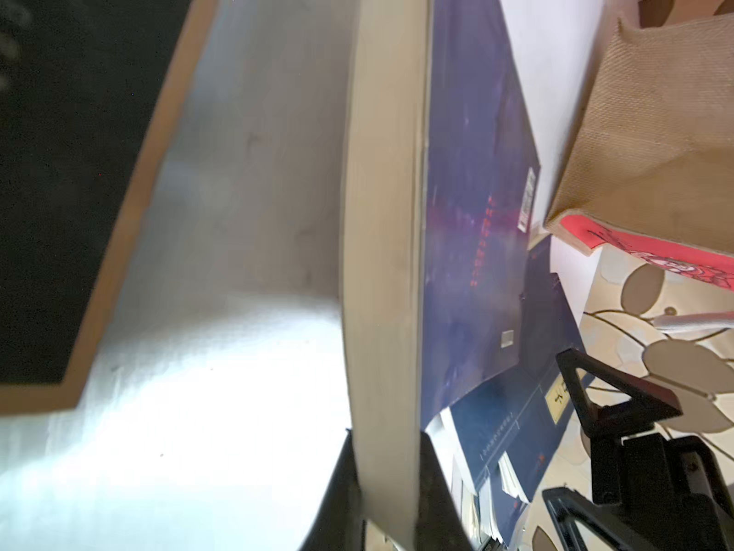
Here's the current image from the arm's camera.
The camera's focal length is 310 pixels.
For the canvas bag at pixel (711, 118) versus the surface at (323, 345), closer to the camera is the surface at (323, 345).
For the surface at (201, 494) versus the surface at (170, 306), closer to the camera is the surface at (170, 306).
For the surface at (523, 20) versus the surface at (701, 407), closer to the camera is the surface at (523, 20).
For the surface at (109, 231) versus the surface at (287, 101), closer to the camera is the surface at (109, 231).
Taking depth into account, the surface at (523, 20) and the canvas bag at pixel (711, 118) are 194 millimeters apart.
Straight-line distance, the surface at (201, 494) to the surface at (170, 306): 69 millimeters.
